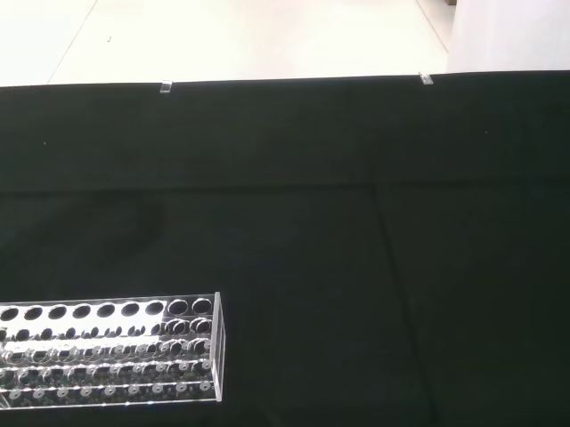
How far off is the rack at <117, 350> from whoever took this picture (cm)? Roughly is fine. Number only.
55
I wonder if the point at <478, 44> is further away from the camera than the point at <31, 316>.
Yes.
I'm checking: the point at <13, 340> further than 26 centimetres from the camera?
Yes.
Tell me if the point at <125, 402> is farther away than the point at <404, 27>.
No.
Camera-to-point at <335, 361> range (cm)? Roughly is fine. Number only.
58
